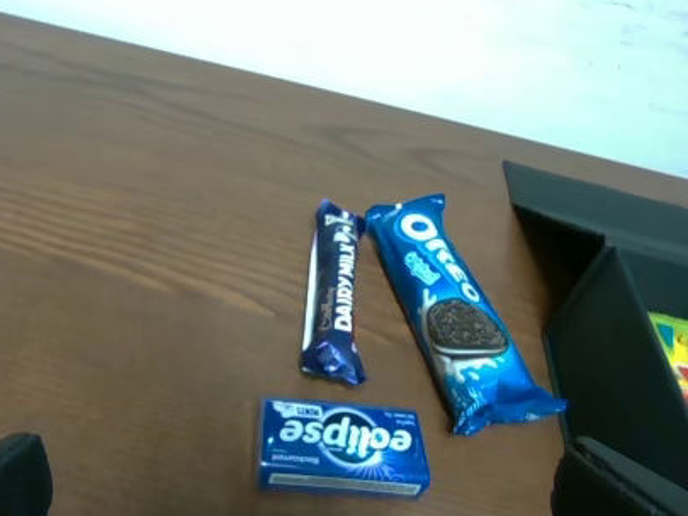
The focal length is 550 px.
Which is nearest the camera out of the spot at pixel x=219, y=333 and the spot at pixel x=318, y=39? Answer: Measured from the camera, the closer of the spot at pixel x=219, y=333 and the spot at pixel x=318, y=39 is the spot at pixel x=219, y=333.
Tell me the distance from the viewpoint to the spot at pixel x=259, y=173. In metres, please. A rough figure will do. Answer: The spot at pixel x=259, y=173 sits 0.44 m from the camera.
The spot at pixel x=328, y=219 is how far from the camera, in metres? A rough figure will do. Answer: From the lens, the spot at pixel x=328, y=219 is about 0.37 m away.
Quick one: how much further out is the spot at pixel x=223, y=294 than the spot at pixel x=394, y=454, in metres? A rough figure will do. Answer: The camera's distance to the spot at pixel x=223, y=294 is greater than its distance to the spot at pixel x=394, y=454 by 0.08 m.
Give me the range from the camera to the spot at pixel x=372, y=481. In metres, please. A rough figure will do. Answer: The depth of the spot at pixel x=372, y=481 is 0.24 m.
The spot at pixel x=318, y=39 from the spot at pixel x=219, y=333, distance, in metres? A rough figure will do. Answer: The segment joining the spot at pixel x=318, y=39 and the spot at pixel x=219, y=333 has a length of 0.39 m.
